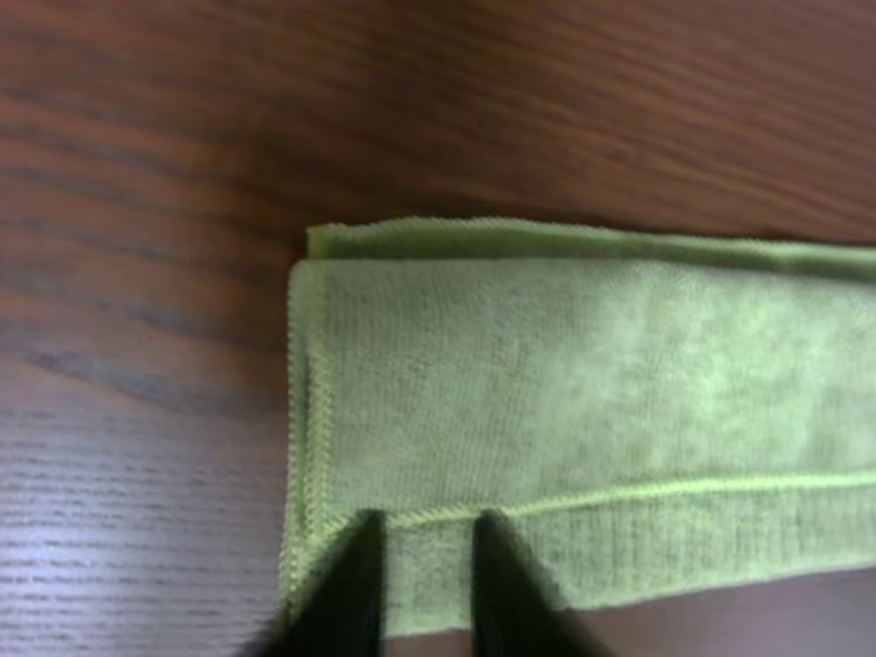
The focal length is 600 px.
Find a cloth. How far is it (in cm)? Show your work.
Pixel: (714, 402)
Edge pixels: (643, 234), (643, 599)
Apparent size = 599 - 234 = 365 px
Real size ≈ 12.5 cm
Distance from the camera = focal length · real size / apparent size = 600 · 12.5 / 365 = 20.5 cm
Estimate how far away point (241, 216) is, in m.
0.153
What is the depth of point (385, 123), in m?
0.162
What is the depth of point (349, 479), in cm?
16.4
